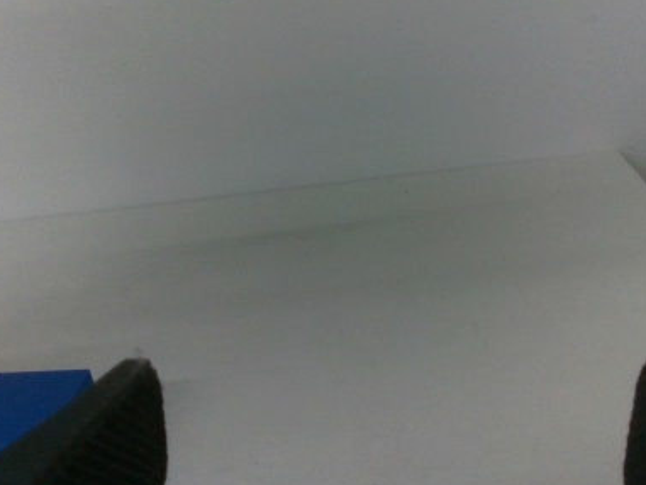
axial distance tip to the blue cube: 20 centimetres
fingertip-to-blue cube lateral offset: left by 16 centimetres
